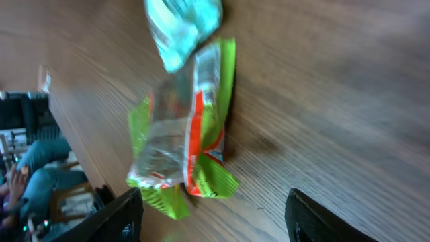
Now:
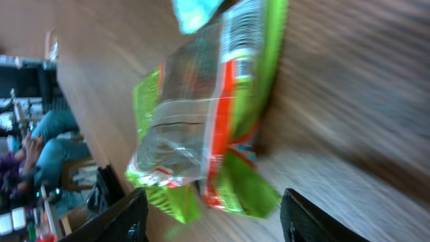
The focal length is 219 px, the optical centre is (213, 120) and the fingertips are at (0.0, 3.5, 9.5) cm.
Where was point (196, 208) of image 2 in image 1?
[185, 206]
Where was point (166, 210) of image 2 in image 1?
[160, 207]
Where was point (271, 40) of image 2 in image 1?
[227, 76]
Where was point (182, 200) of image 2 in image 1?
[173, 199]
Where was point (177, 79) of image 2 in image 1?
[163, 106]
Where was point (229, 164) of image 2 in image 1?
[203, 162]
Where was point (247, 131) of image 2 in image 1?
[215, 140]
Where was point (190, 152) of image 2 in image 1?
[175, 156]
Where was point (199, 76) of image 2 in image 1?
[179, 103]
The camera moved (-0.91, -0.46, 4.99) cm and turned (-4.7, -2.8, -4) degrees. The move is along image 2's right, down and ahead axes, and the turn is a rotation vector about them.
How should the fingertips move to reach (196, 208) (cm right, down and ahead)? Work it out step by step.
Same point in image 1: (185, 206)
Lens distortion: small
Corrected for the turn = (185, 206) rotated by (4.7, 2.8, 4) degrees = (191, 184)
Shift in y = 184 - 208 = -24 px
Pixels from centre = 184 - 120 = 64 px
Depth = (focal length * move down - pixels from centre * move ahead) / shift = (219 * (-0.46) - 64 * 4.99) / (-24) = (-100.74 - 319.36) / (-24) = -420.1 / (-24) = 17.5 cm
Right of the camera = (x - centre x) * depth / focal length = (196 - 213) * 17.5 / 219 = -1.4 cm
Down from the camera = (y - centre y) * depth / focal length = (208 - 120) * 17.5 / 219 = 7.0 cm
From the fingertips = (right, down, depth) - fingertips = (-1.4, 7.0, 17.5) - (0.0, 3.5, 9.5) = (-1.4, 3.5, 8.0) cm
Between the fingers? no
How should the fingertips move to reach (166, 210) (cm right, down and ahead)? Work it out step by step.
Same point in image 1: (160, 207)
Lens distortion: small
Corrected for the turn = (160, 207) rotated by (4.7, 2.8, 4) degrees = (167, 183)
Shift in y = 183 - 210 = -27 px
Pixels from centre = 183 - 120 = 63 px
Depth = (focal length * move down - pixels from centre * move ahead) / shift = (219 * (-0.46) - 63 * 4.99) / (-27) = (-100.74 - 314.37) / (-27) = -415.11 / (-27) = 15.4 cm
Right of the camera = (x - centre x) * depth / focal length = (166 - 213) * 15.4 / 219 = -3.3 cm
Down from the camera = (y - centre y) * depth / focal length = (210 - 120) * 15.4 / 219 = 6.3 cm
From the fingertips = (right, down, depth) - fingertips = (-3.3, 6.3, 15.4) - (0.0, 3.5, 9.5) = (-3.3, 2.8, 5.9) cm
Between the fingers? no
